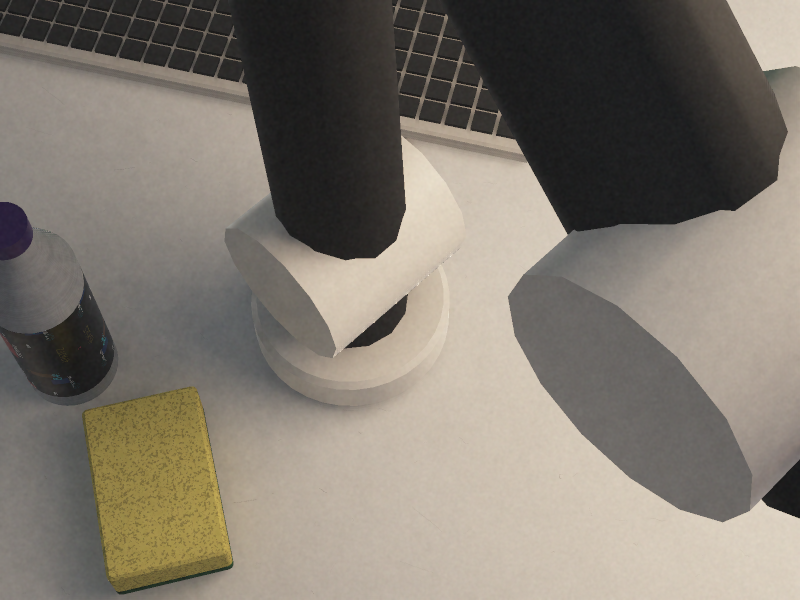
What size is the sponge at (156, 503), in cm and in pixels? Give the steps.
Actual span: about 11.8 cm
Opposite edges: (136, 398), (172, 582)
Apparent span = sqrt((172 - 136)^2 + (582 - 398)^2) = 187 px
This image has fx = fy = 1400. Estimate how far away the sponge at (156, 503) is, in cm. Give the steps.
Distance from the camera = focal length * actual span / apparent span = 1400 * 11.8 / 187 = 88.3 cm
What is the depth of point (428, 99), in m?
1.018
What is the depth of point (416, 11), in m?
1.050
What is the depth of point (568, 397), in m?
0.469
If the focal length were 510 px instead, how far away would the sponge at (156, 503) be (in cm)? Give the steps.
Distance from the camera = focal length * actual span / apparent span = 510 * 11.8 / 187 = 32.2 cm
